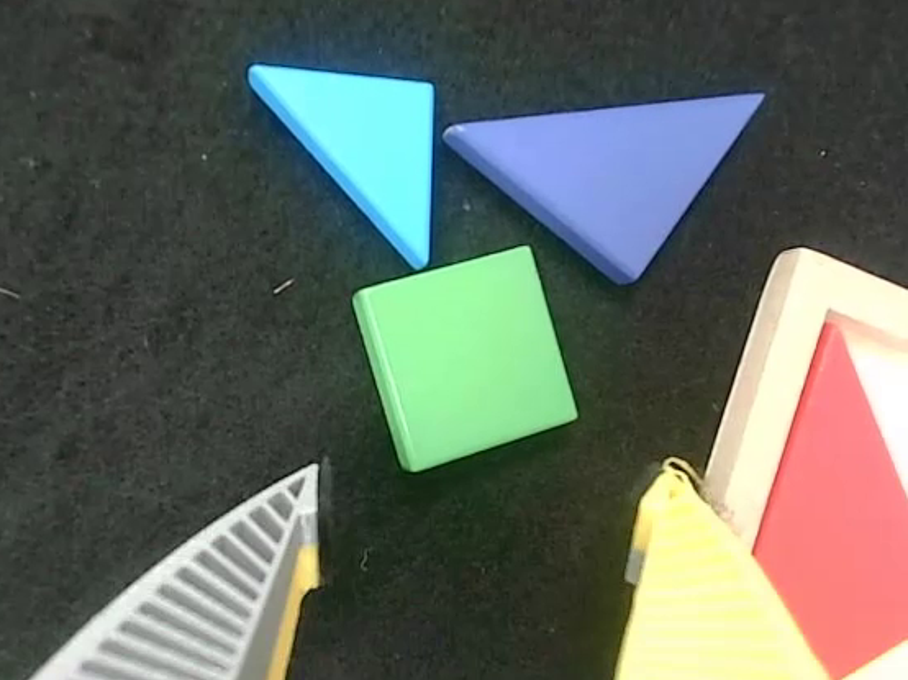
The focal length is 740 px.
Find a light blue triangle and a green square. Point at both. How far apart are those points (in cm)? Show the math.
Light blue triangle: at (366, 138), depth ≈ 13.6 cm
Green square: at (466, 356), depth ≈ 13.9 cm
Offset across the image ≈ 4.4 cm
Depth offset = 13.9 − 13.6 = 0.3 cm
Total distance = √(offset across the image² + depth offset²) = √(4.4² + 0.3²) = 4.4 cm
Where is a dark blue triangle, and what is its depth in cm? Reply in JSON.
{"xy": [605, 164], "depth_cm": 14.4}
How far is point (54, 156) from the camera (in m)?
0.136
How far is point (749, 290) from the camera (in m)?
0.157
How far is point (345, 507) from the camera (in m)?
0.144
